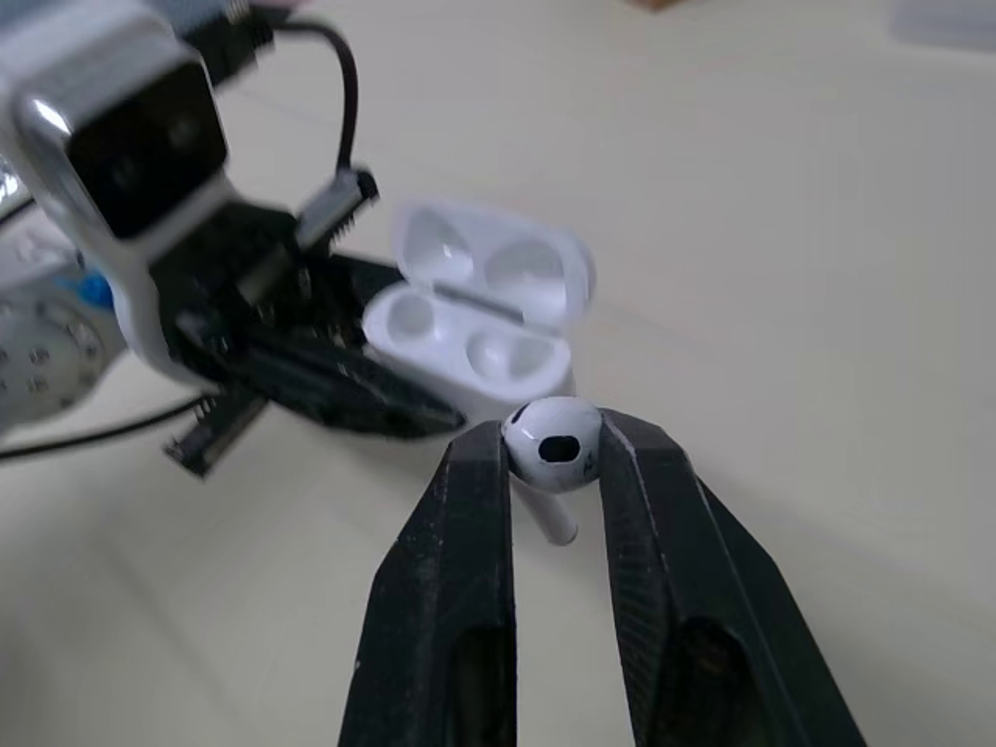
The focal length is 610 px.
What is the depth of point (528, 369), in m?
0.130
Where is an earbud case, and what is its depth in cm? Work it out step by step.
Location: (492, 294)
Opposite edges: (454, 405), (505, 212)
Size in the image = √((505 - 454)² + (405 - 212)²) = 200 px
Actual size ≈ 4.4 cm
Distance = focal length · actual size / size in the image = 610 · 4.4 / 200 = 13.4 cm
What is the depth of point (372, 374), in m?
0.147
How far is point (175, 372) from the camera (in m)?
0.188
